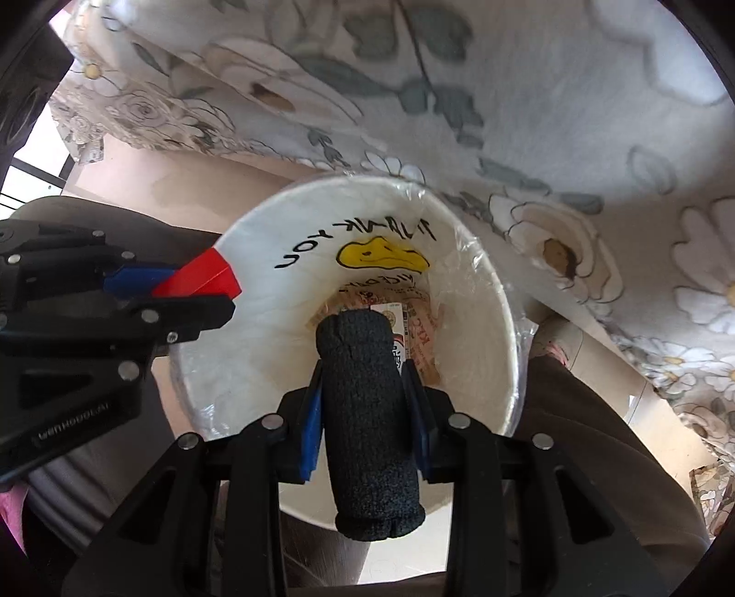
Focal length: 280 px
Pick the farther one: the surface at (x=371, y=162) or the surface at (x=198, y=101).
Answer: surface at (x=371, y=162)
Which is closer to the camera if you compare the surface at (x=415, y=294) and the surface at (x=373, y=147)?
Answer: surface at (x=373, y=147)
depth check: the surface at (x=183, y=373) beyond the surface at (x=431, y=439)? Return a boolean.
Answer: true
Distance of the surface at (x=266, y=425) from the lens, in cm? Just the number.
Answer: 7.4
